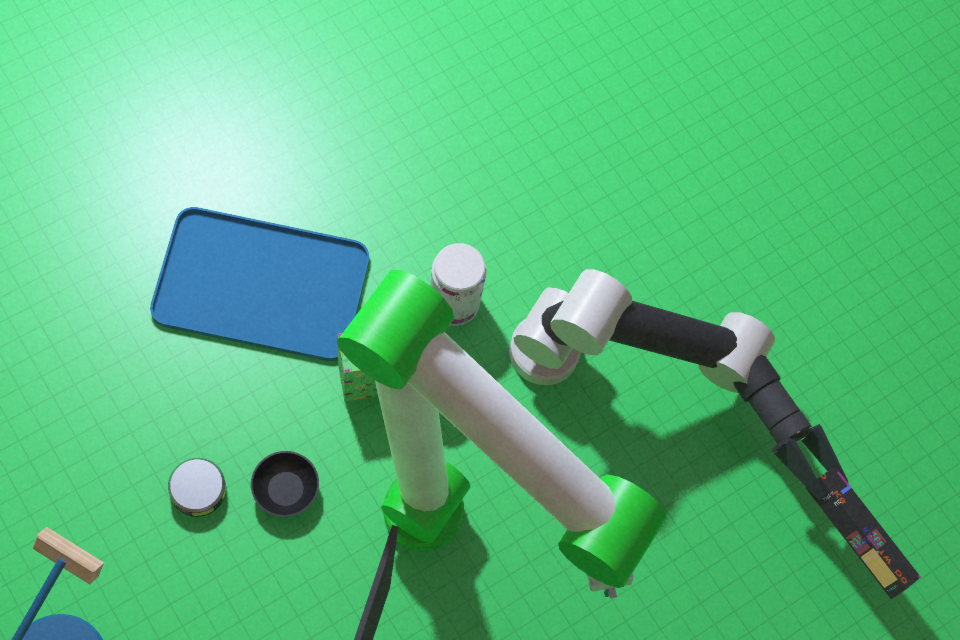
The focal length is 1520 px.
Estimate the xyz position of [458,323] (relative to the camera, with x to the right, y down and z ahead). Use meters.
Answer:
(-0.034, 0.006, 2.440)

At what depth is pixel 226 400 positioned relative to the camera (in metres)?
2.38

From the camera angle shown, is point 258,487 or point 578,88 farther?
point 578,88

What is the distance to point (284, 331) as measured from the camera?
242.4 cm

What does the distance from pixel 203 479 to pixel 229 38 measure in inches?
31.15

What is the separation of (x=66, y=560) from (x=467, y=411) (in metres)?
0.60

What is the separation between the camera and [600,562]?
5.881 ft

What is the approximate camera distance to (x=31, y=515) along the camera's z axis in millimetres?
2287

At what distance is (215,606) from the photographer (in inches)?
88.98

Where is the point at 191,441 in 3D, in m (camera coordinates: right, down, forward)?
(-0.445, 0.187, 2.349)

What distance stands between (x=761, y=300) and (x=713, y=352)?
0.852 ft

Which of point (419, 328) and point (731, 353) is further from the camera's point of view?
point (731, 353)

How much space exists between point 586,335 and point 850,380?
0.55 meters

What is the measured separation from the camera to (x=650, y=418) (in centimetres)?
242.4

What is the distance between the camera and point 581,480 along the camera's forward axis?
178.7cm

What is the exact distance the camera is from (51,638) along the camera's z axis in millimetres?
2206

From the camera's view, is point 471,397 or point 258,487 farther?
point 258,487
